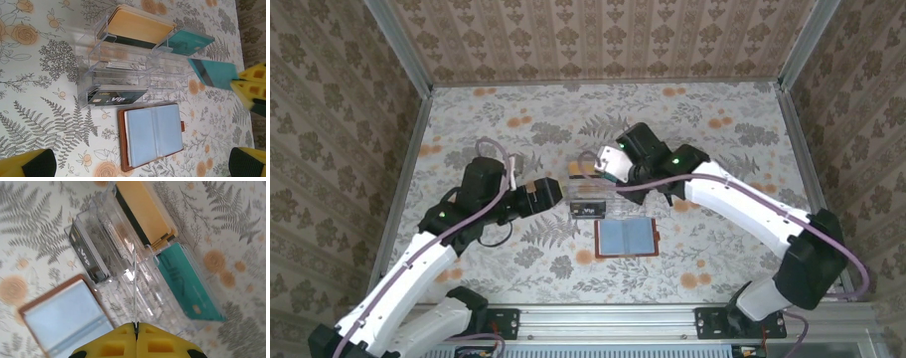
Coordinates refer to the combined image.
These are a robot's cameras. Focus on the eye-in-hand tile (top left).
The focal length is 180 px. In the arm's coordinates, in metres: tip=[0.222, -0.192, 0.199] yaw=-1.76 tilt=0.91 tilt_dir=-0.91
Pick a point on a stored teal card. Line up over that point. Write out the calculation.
Stored teal card: at (189, 42)
Where the gripper would land: (50, 137)
Error right in the image: about 0.168 m
Error up in the image: about 0.143 m
Image right, in the arm's axes = (cos(yaw), sin(yaw)) = (cos(-1.76), sin(-1.76)) = (-0.188, -0.982)
Image up, in the arm's axes = (-sin(yaw), cos(yaw)) = (0.982, -0.188)
Move = error right * image right + error up * image up = 0.168 * (-0.188, -0.982) + 0.143 * (0.982, -0.188) = (0.109, -0.192) m
New position = tip + move = (0.222, -0.192) + (0.109, -0.192) = (0.331, -0.384) m
Distance to move = sqrt(0.109^2 + (-0.192)^2) = 0.221 m
Lined up to begin with (within 0.02 m)? 0.221 >= 0.02, so no
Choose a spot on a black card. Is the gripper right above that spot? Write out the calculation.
Black card: at (116, 98)
Where the gripper would land: (50, 137)
Error right in the image: about 0.078 m
Error up in the image: about 0.056 m
Image right, in the arm's axes = (cos(yaw), sin(yaw)) = (cos(-1.76), sin(-1.76)) = (-0.188, -0.982)
Image up, in the arm's axes = (-sin(yaw), cos(yaw)) = (0.982, -0.188)
Move = error right * image right + error up * image up = 0.078 * (-0.188, -0.982) + 0.056 * (0.982, -0.188) = (0.040, -0.087) m
New position = tip + move = (0.222, -0.192) + (0.040, -0.087) = (0.262, -0.279) m
Distance to move = sqrt(0.040^2 + (-0.087)^2) = 0.096 m
Lined up (within 0.02 m)? 0.096 >= 0.02, so no
